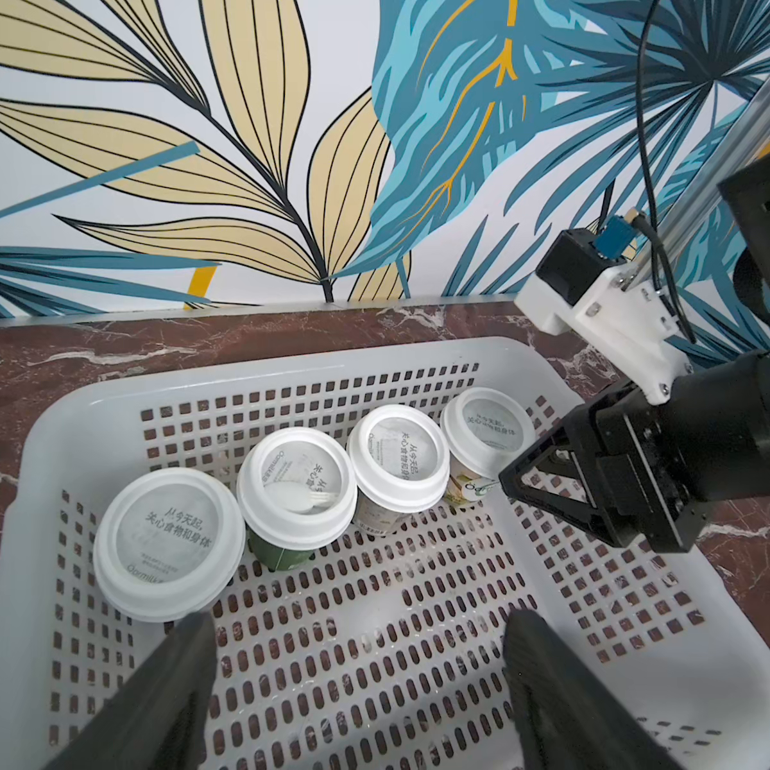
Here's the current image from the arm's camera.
What's the camera's distance to the pale grey-white perforated plastic basket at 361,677?
Around 10.6 inches

What's the camera's distance to the yogurt cup at 395,444?
Around 11.8 inches

Tell me if the yogurt cup at 395,444 is further right than the fingers. Write 1 for yes and 0 for no.
1

